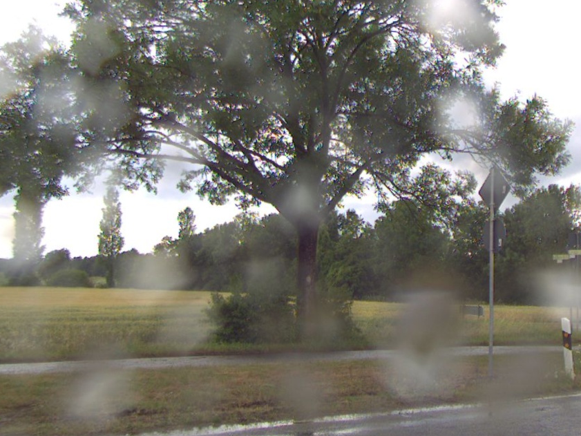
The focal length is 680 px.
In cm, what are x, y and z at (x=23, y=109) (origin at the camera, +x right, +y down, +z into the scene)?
(-589, -229, 1562)

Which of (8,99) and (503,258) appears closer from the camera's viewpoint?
(8,99)

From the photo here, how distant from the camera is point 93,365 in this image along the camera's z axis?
10.4 metres

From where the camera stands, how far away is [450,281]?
76.9 meters

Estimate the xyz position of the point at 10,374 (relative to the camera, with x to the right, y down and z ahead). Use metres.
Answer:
(-3.80, 2.05, 9.39)

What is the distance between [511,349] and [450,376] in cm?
511

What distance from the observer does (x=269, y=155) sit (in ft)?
57.4

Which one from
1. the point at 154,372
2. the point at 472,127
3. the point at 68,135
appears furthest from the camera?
the point at 472,127

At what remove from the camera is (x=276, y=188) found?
16173mm

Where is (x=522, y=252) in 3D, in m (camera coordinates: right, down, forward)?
(22.03, 3.13, 63.24)

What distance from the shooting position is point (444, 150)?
20.1 meters

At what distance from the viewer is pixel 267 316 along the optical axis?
56.5ft

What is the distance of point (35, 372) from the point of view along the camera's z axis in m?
9.85

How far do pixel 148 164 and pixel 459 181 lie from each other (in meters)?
10.3

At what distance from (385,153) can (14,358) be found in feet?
36.4

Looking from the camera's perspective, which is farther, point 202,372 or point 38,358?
point 38,358

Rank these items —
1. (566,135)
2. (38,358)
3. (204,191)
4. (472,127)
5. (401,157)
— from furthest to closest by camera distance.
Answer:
(204,191), (401,157), (566,135), (472,127), (38,358)

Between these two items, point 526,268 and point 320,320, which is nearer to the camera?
point 320,320

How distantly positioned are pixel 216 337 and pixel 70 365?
222 inches

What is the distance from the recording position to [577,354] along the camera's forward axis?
40.5ft

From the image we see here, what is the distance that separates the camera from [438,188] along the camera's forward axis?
71.5 ft

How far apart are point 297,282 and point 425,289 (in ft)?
189

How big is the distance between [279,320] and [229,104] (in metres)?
5.49
